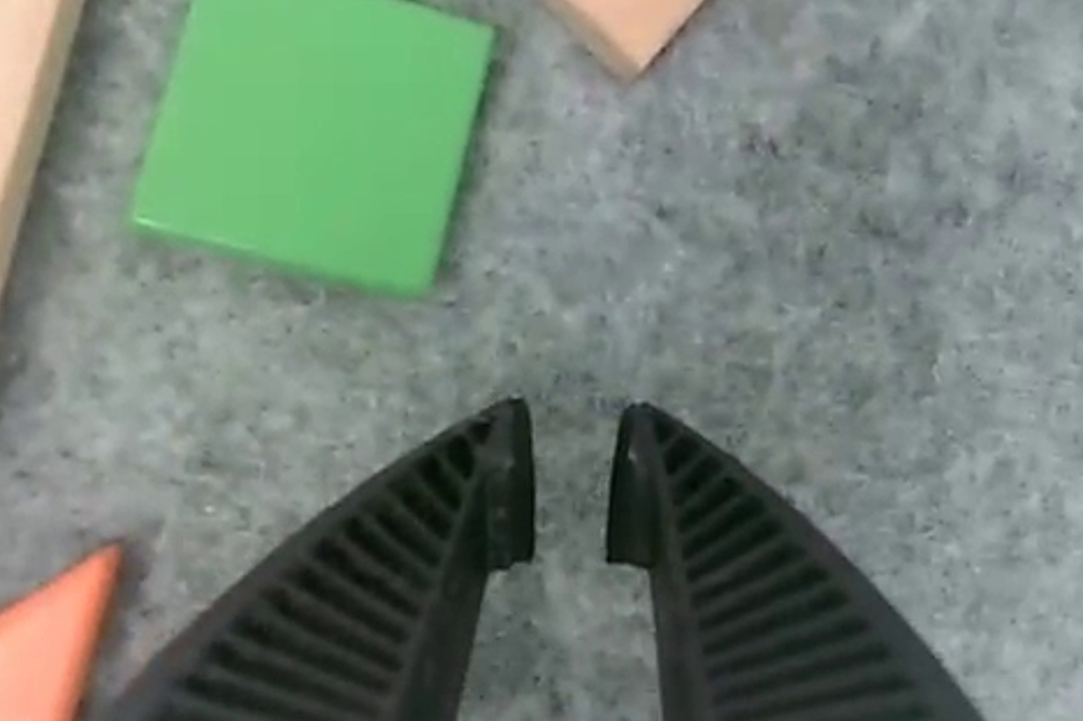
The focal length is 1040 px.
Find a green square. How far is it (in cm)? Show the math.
Location: (321, 105)
Edges: (170, 85), (462, 161)
Span in the image = √((462 − 170)² + (161 − 85)²) = 302 px
Real span ≈ 3.3 cm
Distance = focal length × real span ÷ span in the image = 1040 × 3.3 ÷ 302 = 11.4 cm
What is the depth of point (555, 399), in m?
0.134
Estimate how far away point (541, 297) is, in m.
0.134
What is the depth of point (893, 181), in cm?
14.9
